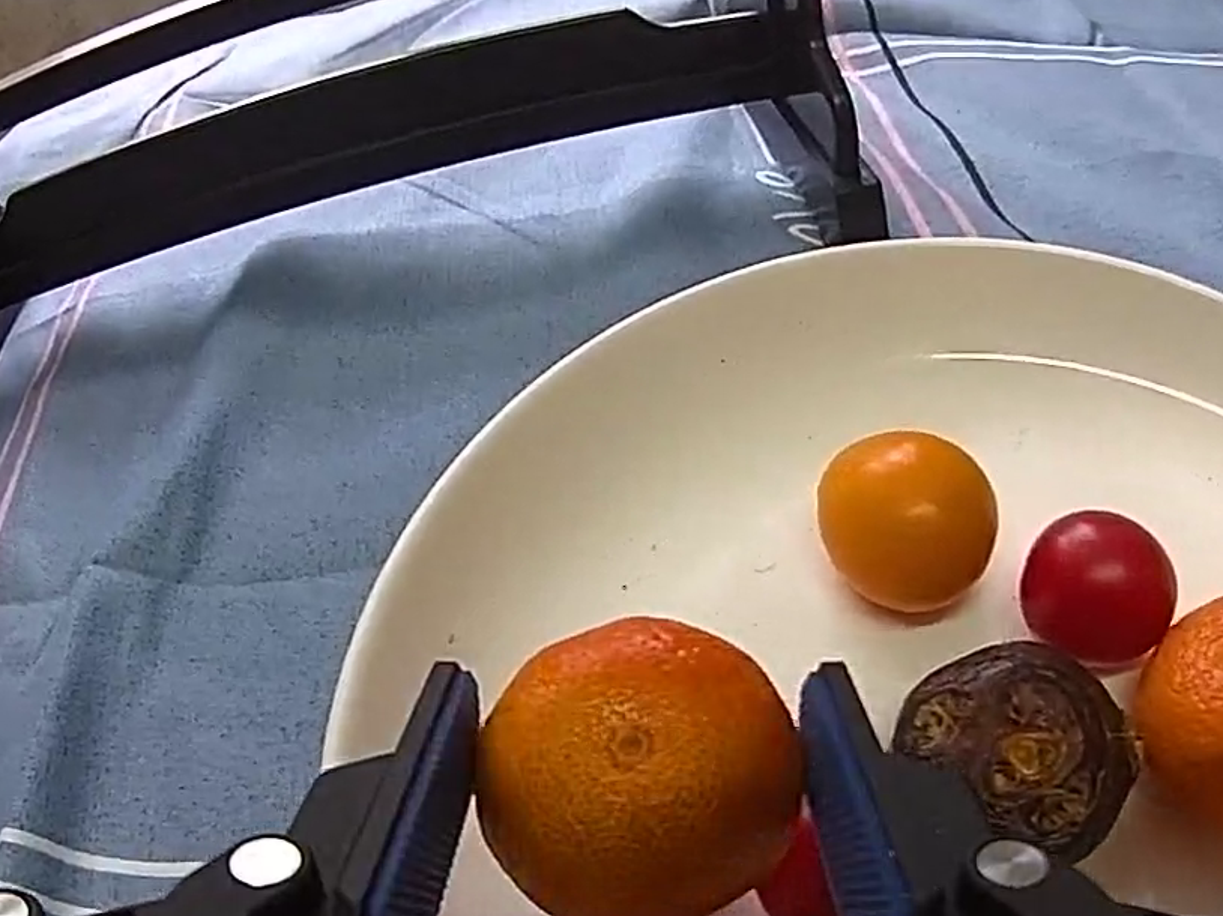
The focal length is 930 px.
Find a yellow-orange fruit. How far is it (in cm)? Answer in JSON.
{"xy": [905, 520], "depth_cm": 17.1}
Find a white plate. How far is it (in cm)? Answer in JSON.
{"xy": [950, 344], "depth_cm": 22.3}
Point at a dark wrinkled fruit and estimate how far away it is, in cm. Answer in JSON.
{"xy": [1019, 744], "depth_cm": 14.1}
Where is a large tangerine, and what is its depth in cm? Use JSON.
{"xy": [636, 772], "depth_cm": 10.3}
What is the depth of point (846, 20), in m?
0.388
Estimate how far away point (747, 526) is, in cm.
20.7
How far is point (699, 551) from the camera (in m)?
0.204
